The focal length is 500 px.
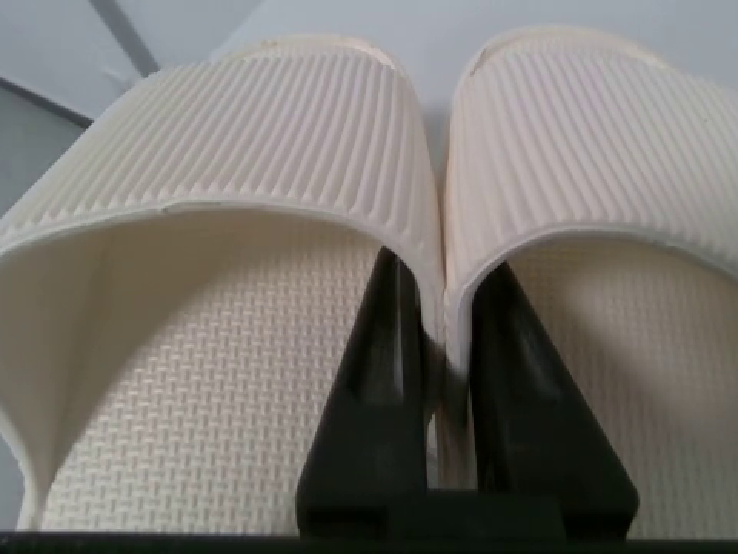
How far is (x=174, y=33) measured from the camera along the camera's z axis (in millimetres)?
848

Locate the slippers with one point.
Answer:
[299, 183]

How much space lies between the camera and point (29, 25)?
3.907 ft

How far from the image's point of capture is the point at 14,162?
63.01 inches

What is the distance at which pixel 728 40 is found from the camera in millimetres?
251
